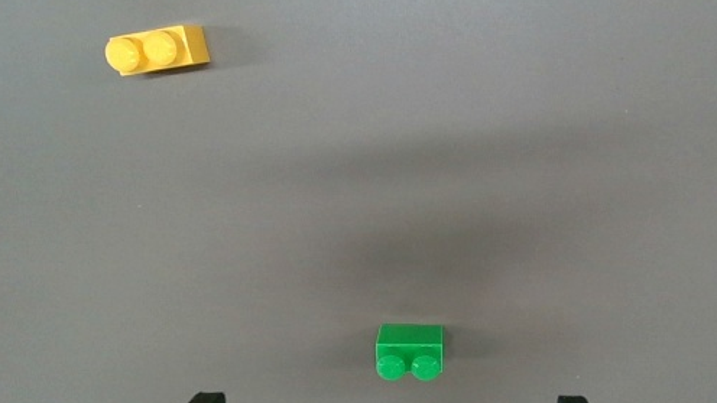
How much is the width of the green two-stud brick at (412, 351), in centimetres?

About 6.3 centimetres.

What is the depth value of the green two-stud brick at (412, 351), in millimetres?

About 515 millimetres.

